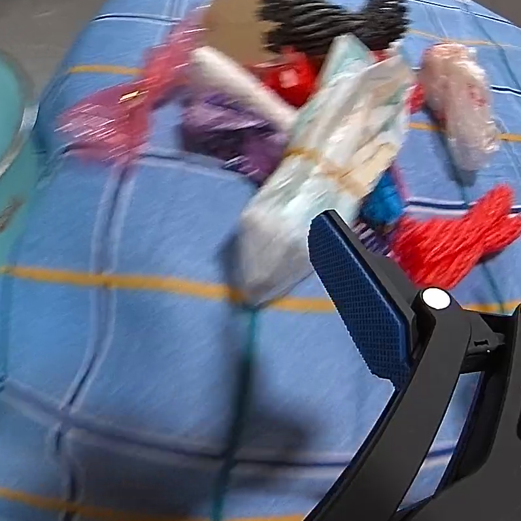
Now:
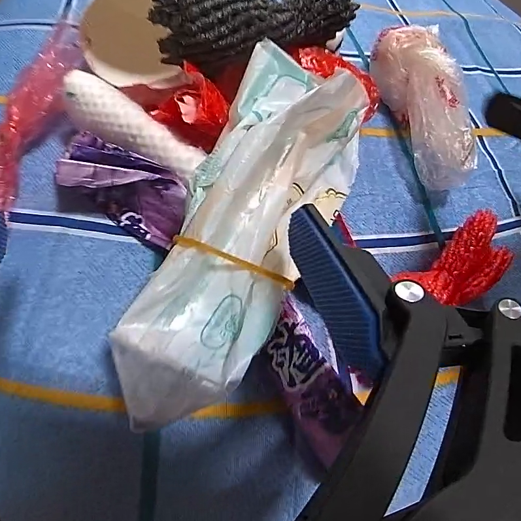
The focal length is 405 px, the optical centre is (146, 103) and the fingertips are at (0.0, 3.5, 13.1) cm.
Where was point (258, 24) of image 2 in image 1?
[338, 25]
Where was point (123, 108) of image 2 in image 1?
[240, 76]
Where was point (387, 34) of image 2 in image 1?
[432, 49]
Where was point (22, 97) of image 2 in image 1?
[158, 63]
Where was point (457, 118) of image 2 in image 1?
[484, 114]
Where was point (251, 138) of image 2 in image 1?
[338, 89]
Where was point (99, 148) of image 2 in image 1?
[219, 103]
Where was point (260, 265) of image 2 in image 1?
[343, 178]
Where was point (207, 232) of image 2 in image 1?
[313, 143]
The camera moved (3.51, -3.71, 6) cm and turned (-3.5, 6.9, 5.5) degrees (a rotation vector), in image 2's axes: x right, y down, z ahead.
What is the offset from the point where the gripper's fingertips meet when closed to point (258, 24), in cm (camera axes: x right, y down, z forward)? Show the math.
Same point in image 1: (338, 25)
Lens distortion: too large to triangulate
Depth by eye ~ 18.0 cm
Right of the camera ~ 5.2 cm
Down from the camera ~ -3.7 cm
Offset = (right, down, depth) - fingertips = (5.2, -3.7, 18.0) - (0.0, 3.5, 13.1) = (5.2, -7.2, 4.9) cm
Would closing now pinch that exact spot? no
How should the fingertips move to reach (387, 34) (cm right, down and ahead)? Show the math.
Same point in image 1: (432, 49)
Lens distortion: too large to triangulate
Depth by eye ~ 22.5 cm
Right of the camera ~ 15.6 cm
Down from the camera ~ -4.4 cm
Offset = (right, down, depth) - fingertips = (15.6, -4.4, 22.5) - (0.0, 3.5, 13.1) = (15.6, -7.9, 9.4) cm
Would closing now pinch that exact spot? no
